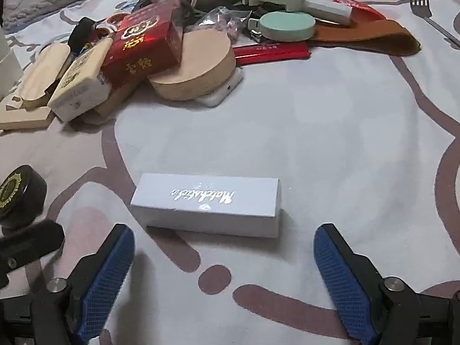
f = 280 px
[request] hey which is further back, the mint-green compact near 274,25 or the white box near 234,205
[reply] the mint-green compact
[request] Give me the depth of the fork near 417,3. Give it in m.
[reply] around 0.238m
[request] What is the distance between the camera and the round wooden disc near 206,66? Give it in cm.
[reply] around 18.1cm
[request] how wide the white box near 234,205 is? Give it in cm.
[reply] around 2.5cm
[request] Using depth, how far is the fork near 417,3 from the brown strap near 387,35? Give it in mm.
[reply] around 138mm
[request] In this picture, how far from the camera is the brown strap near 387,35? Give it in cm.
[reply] around 18.6cm
